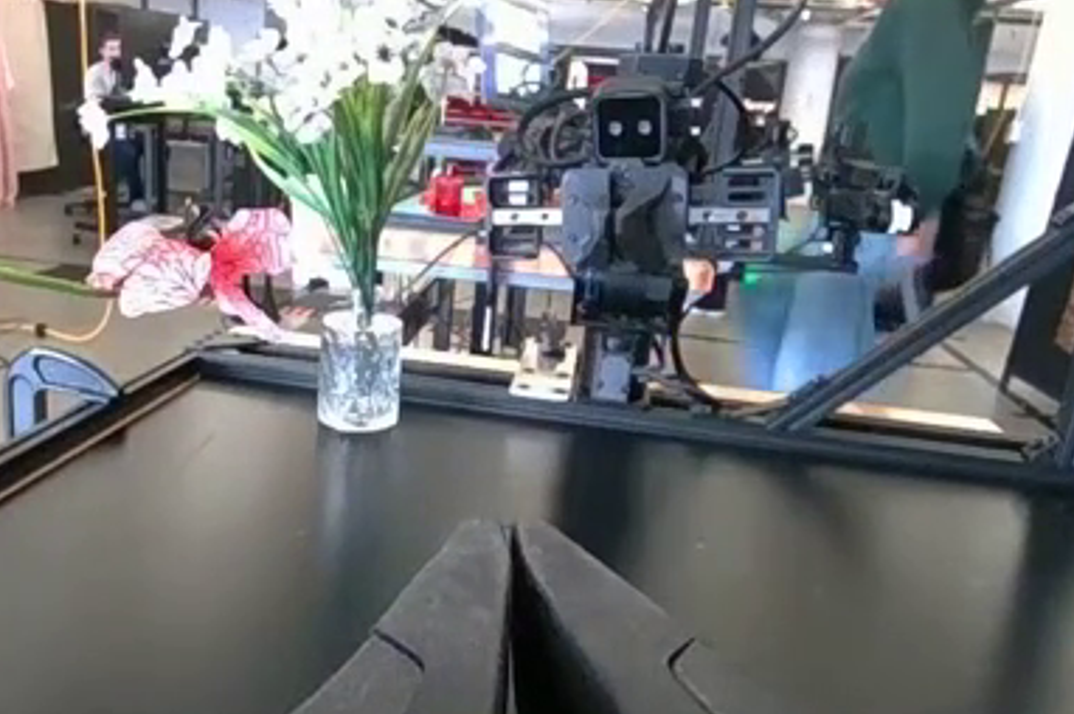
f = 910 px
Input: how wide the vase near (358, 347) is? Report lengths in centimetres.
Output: 6.2
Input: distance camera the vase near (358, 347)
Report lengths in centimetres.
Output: 68.4
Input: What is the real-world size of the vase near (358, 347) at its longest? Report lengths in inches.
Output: 3.6
